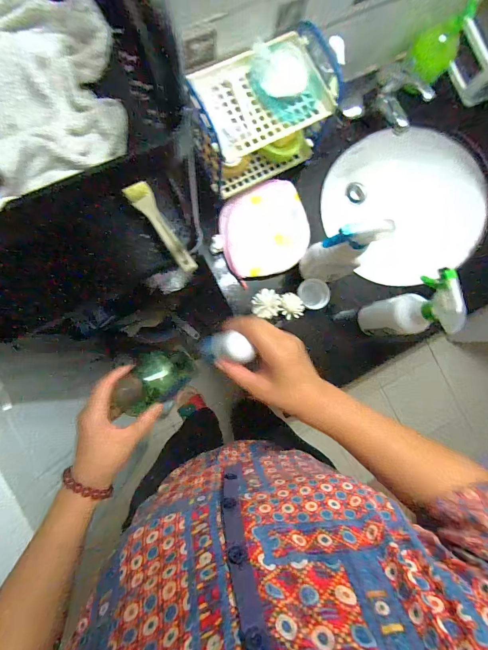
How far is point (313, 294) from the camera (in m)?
0.605
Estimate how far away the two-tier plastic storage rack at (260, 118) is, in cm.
55.2
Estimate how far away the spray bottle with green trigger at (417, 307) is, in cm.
55.0
